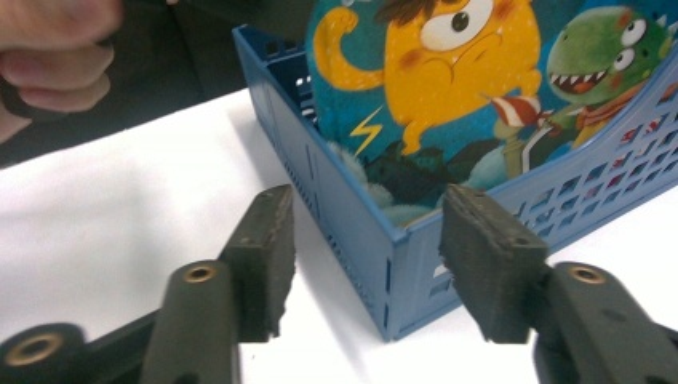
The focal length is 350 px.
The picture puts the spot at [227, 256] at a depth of 70 millimeters.
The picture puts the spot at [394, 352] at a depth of 179 millimeters.
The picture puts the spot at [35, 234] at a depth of 263 millimeters.
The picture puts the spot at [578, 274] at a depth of 64 millimeters.
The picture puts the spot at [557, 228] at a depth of 184 millimeters.
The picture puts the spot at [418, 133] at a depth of 179 millimeters.
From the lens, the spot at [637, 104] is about 150 millimeters away.
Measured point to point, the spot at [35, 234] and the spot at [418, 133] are 291 millimeters apart.
